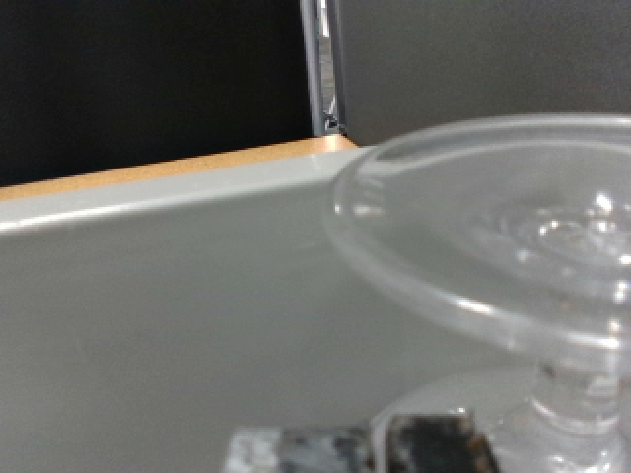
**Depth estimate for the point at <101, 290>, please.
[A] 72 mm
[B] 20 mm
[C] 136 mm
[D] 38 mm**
[C] 136 mm

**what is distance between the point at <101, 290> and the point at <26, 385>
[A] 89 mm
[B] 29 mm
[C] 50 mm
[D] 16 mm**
[B] 29 mm

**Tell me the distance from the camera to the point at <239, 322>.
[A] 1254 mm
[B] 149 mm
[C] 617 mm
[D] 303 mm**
[B] 149 mm

